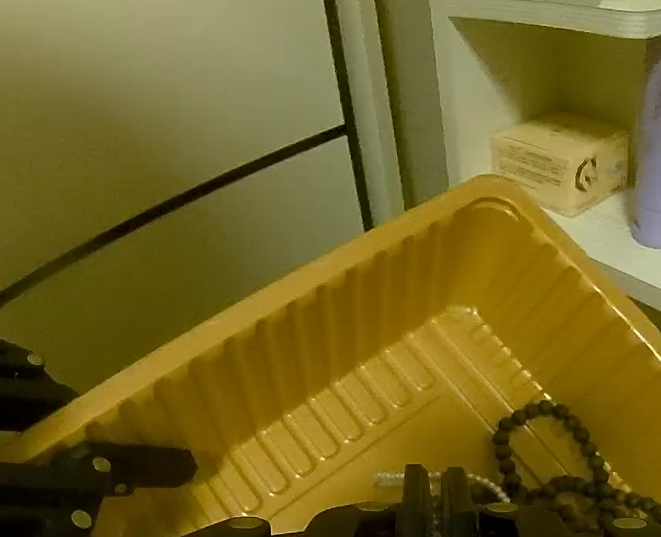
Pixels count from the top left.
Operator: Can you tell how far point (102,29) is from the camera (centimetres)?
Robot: It's 35.7 centimetres away.
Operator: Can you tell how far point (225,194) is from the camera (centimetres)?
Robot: It's 45.9 centimetres away.
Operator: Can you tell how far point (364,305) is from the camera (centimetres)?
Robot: It's 25.6 centimetres away.
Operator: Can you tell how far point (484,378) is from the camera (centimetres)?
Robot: It's 27.6 centimetres away.
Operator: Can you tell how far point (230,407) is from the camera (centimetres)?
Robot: It's 23.6 centimetres away.
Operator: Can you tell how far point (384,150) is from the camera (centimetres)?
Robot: It's 49.6 centimetres away.
